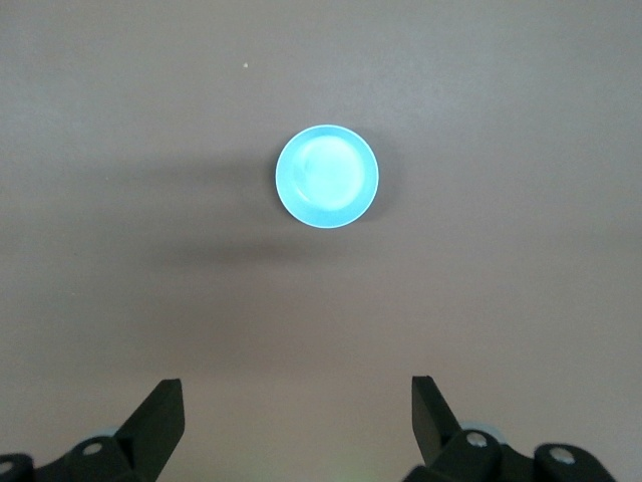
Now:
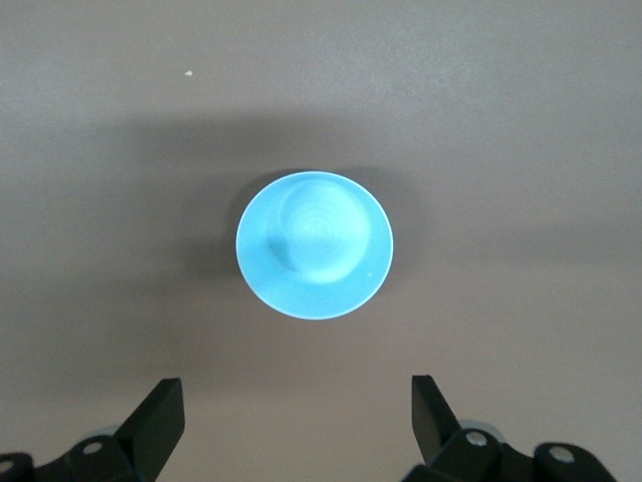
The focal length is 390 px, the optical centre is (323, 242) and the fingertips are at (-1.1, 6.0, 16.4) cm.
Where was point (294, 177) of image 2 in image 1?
[314, 130]
